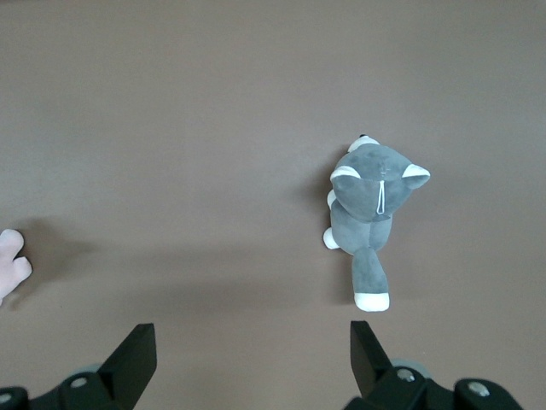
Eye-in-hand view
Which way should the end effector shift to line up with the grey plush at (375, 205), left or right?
right
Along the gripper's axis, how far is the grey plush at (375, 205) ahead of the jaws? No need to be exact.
0.31 meters
